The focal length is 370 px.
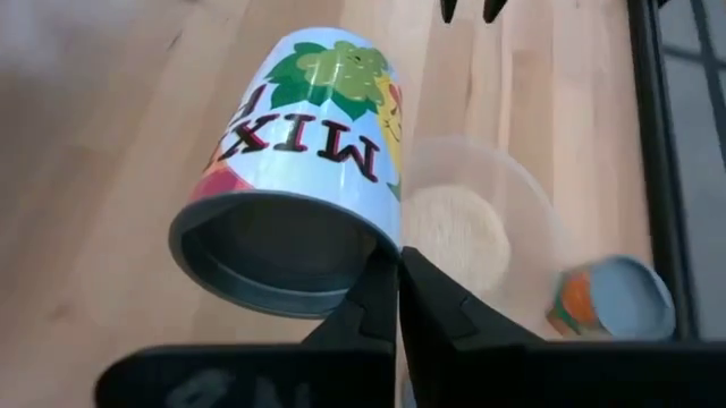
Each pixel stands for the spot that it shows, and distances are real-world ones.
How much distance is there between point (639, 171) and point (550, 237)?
164 millimetres

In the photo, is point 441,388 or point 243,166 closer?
point 441,388

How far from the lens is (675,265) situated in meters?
0.325

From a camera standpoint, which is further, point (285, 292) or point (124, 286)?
point (124, 286)

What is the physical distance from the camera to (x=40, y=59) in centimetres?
32.1

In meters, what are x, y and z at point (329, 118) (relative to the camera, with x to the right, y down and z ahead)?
(-0.010, -0.026, 0.111)

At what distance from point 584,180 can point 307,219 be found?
33.7 centimetres

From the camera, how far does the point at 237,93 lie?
337mm

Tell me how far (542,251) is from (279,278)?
0.774 ft

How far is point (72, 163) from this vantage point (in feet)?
0.967

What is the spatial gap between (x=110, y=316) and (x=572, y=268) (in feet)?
1.226

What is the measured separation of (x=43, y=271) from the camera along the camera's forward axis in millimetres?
266

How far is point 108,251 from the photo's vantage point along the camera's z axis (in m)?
0.277

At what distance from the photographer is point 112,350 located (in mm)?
255

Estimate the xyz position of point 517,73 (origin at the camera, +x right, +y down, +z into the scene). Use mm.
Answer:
(168, -142, 393)

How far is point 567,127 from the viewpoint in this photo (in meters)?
0.379

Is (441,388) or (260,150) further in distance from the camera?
(260,150)
